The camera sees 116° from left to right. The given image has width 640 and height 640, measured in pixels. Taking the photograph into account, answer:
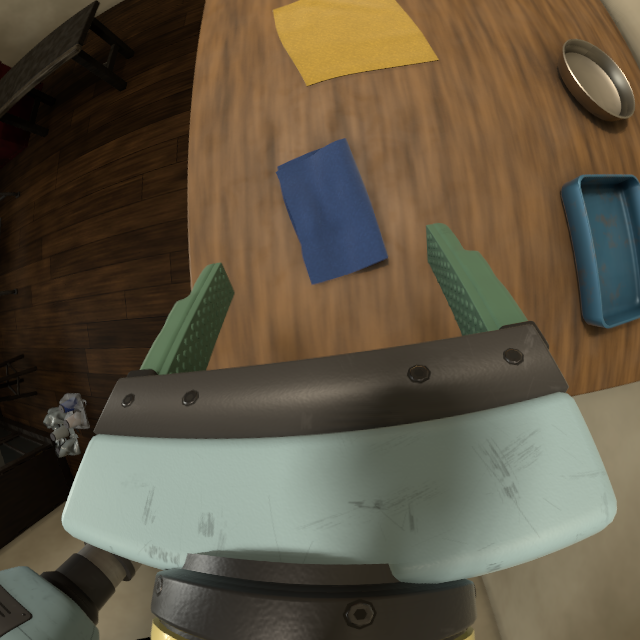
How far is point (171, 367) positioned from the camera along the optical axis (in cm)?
9.9

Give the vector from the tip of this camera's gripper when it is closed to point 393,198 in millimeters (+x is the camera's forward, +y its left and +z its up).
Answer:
(100, -61, 74)

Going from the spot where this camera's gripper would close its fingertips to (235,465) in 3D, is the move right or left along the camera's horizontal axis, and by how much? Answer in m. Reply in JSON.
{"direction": "left", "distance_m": 0.017}

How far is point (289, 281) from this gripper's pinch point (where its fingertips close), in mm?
123

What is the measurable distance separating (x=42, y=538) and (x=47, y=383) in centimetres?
90.5

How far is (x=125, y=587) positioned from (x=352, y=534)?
1573 mm

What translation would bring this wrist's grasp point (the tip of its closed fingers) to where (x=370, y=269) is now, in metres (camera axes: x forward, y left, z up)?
(0.109, -0.040, 0.013)

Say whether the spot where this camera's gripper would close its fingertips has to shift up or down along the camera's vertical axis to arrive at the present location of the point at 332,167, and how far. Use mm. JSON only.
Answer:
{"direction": "up", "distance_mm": 99}

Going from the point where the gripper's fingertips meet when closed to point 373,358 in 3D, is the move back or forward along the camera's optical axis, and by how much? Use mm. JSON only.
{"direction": "back", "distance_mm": 85}

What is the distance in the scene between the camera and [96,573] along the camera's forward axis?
319mm

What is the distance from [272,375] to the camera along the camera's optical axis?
0.222 feet

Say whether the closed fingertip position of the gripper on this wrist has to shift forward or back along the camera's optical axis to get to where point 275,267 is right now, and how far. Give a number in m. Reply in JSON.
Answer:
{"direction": "forward", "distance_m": 0.120}

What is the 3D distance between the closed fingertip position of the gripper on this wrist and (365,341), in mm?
131

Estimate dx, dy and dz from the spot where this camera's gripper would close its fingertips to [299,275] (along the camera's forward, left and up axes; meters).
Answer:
(0.118, 0.019, 0.009)

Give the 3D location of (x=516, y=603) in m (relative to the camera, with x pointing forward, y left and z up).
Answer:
(0.537, -0.589, -0.850)

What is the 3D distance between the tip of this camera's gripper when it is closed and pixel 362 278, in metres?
0.116

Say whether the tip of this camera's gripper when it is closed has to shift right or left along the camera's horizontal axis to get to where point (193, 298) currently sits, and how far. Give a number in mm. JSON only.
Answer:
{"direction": "left", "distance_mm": 56}

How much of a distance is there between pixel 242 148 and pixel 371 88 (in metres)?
0.136

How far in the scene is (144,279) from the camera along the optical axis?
1159mm

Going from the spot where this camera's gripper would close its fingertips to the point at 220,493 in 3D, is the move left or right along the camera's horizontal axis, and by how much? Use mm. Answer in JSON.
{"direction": "left", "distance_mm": 19}
